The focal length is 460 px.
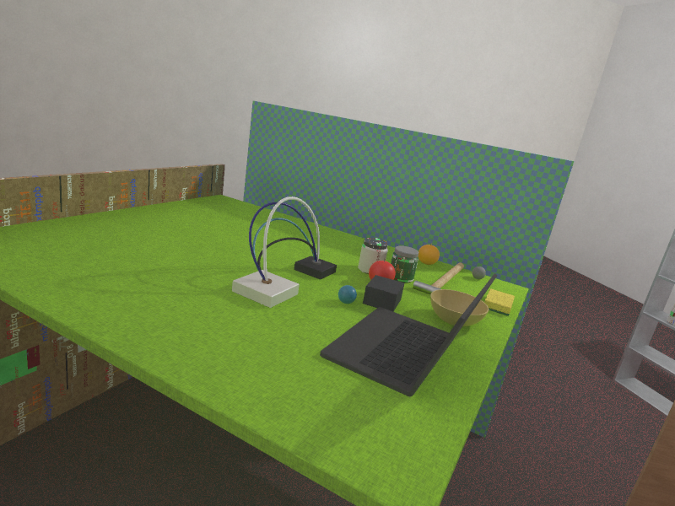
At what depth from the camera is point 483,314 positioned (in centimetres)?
116.3

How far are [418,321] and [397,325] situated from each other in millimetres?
67

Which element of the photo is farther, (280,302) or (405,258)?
(405,258)

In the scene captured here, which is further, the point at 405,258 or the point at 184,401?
the point at 405,258

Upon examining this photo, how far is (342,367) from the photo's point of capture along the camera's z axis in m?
0.93

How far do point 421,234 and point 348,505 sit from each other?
1.05 metres

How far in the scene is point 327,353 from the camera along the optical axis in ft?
3.12

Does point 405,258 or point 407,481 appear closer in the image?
point 407,481

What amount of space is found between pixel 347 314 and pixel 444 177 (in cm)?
90.5

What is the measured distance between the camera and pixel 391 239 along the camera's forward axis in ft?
6.55

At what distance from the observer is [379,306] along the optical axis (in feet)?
4.03

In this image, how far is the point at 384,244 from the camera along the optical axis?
1439mm

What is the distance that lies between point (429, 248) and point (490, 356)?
23.72 inches

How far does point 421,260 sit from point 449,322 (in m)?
0.47

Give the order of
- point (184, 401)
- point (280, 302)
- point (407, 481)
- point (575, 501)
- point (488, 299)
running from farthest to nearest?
point (575, 501), point (488, 299), point (280, 302), point (184, 401), point (407, 481)

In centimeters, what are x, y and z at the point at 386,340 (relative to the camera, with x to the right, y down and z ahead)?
(11.0, 19.9, 104.2)

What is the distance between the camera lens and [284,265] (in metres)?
1.42

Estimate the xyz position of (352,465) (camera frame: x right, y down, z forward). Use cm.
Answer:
(2.2, 31.8, 68.7)

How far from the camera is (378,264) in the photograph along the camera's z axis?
136.1 cm

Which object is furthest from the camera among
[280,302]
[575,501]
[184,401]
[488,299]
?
[575,501]

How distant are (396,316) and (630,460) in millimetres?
1581

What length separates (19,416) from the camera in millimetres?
1577

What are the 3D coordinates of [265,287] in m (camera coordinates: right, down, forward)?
(-0.183, 0.087, 1.163)
